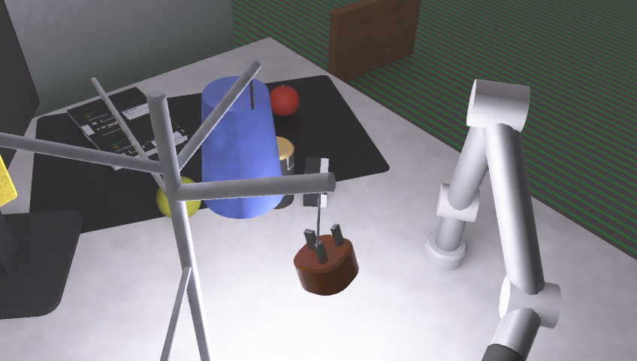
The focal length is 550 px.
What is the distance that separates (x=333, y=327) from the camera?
81.2 centimetres

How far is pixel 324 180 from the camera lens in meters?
0.35

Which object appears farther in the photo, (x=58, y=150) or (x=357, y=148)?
(x=357, y=148)

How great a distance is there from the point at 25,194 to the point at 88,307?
31.4cm

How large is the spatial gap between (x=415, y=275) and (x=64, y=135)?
2.550ft

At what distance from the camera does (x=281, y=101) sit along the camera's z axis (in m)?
1.18

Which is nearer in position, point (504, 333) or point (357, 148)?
point (504, 333)

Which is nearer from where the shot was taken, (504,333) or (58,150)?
(58,150)

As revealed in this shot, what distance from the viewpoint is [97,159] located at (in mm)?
365

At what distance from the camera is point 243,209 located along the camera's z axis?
0.50m

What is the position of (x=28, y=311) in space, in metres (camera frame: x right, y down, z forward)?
(-0.427, 0.193, 0.805)

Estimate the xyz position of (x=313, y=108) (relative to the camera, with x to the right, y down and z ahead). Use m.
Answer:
(-0.011, -0.164, 1.251)

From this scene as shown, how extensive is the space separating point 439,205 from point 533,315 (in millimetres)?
252

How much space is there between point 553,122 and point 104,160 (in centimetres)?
231.0

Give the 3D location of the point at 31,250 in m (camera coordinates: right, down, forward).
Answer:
(-0.469, 0.115, 0.894)

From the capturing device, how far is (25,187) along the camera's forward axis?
1024 millimetres

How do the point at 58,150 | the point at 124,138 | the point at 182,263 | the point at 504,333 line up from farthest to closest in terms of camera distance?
the point at 124,138
the point at 504,333
the point at 182,263
the point at 58,150

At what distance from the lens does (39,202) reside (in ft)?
3.26

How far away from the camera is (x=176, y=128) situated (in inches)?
45.31

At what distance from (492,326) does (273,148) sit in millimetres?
512

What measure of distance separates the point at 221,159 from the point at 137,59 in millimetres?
1169

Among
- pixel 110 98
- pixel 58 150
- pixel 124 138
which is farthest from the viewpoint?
pixel 110 98

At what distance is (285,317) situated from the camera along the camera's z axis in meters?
0.82
